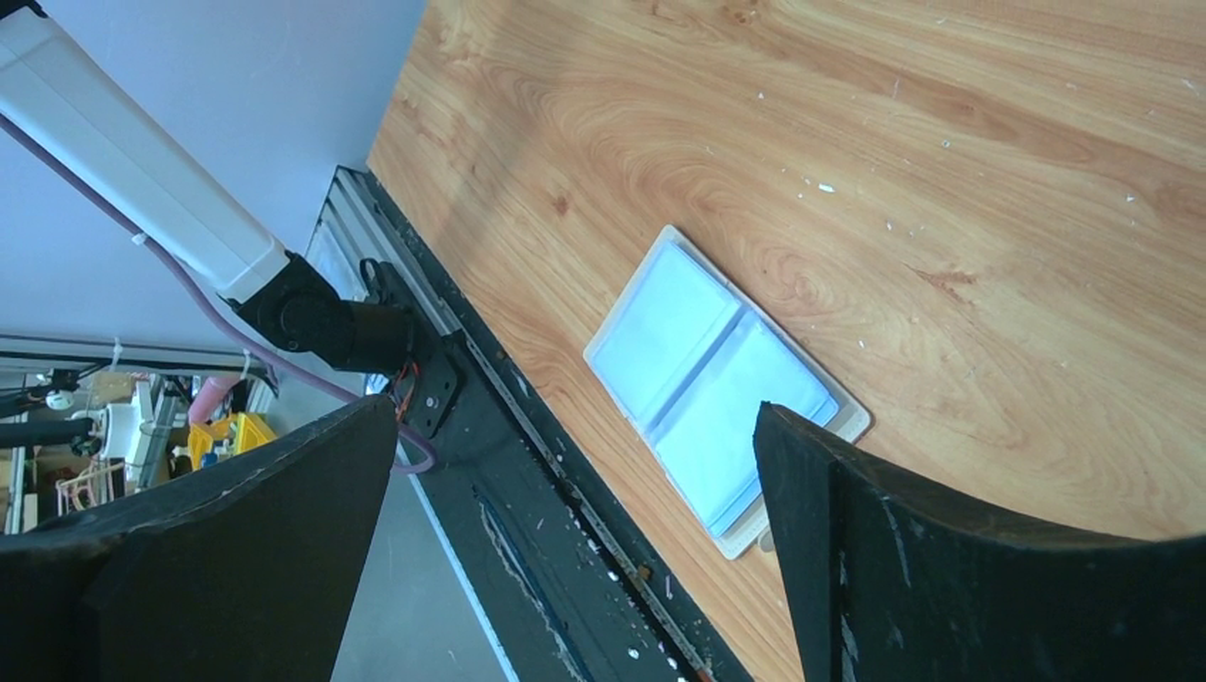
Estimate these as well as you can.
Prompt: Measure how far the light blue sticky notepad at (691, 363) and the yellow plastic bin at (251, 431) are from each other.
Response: Best guess: 68.3 centimetres.

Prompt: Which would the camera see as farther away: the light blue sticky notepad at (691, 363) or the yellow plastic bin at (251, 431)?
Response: The yellow plastic bin is further away.

